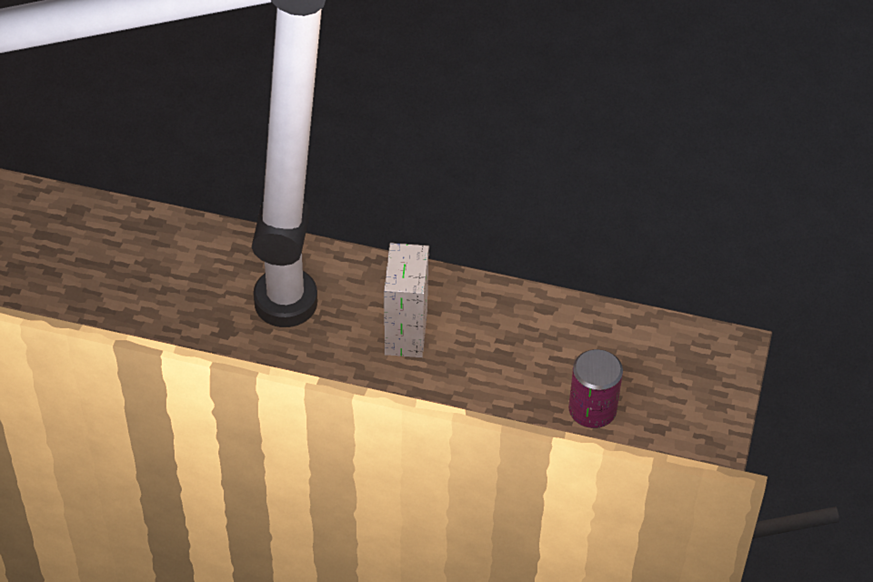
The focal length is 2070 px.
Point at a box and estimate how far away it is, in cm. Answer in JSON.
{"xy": [406, 300], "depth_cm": 309.6}
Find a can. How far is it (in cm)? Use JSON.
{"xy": [595, 388], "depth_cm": 304.7}
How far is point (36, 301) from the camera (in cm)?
326.3
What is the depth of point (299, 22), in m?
2.73
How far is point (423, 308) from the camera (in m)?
3.11
